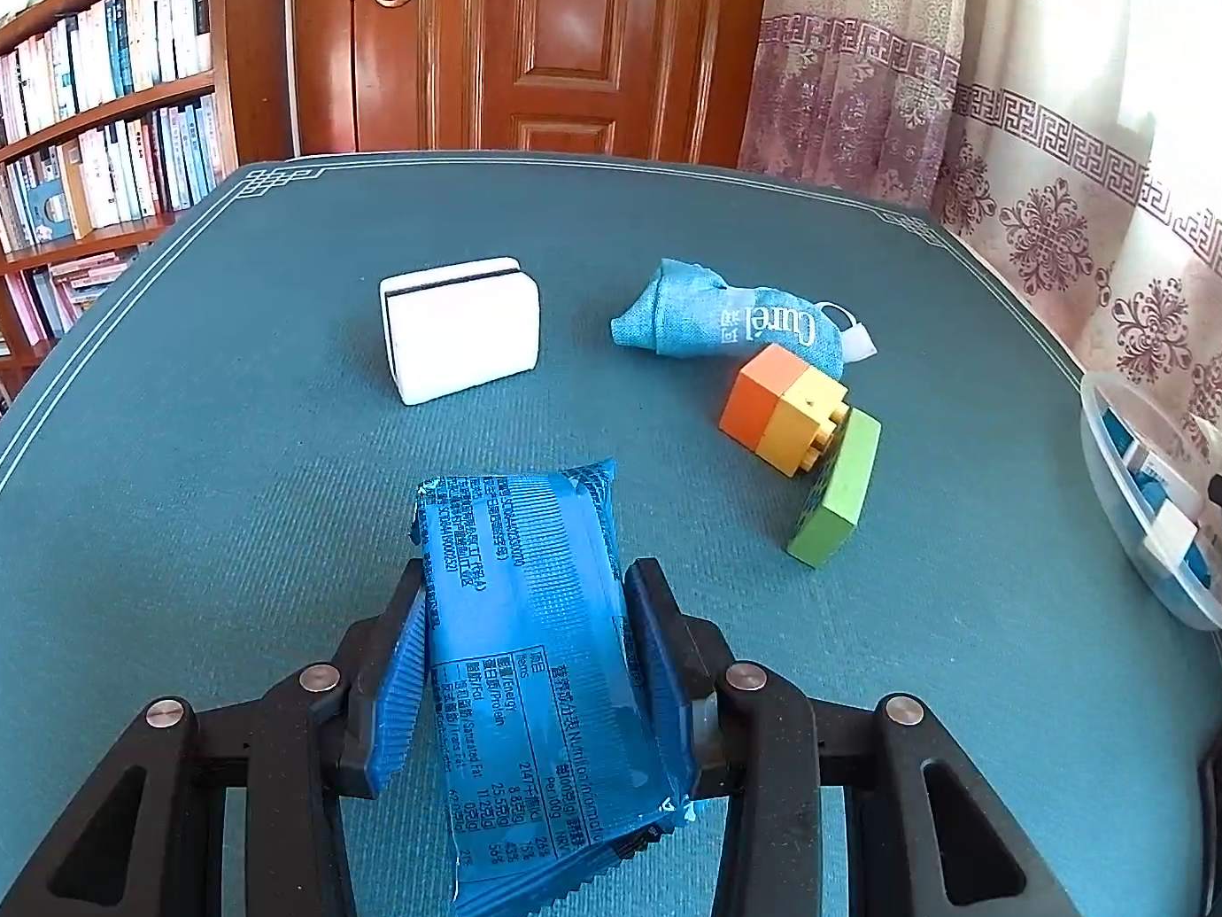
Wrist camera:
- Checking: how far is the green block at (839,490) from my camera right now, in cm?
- around 16.0cm
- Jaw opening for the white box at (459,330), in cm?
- around 6.3cm
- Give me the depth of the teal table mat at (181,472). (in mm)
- around 186mm
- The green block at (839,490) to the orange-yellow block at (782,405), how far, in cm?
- around 4.2cm
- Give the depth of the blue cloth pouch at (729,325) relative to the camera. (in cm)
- around 21.9cm
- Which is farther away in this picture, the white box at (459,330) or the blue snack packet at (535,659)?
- the white box
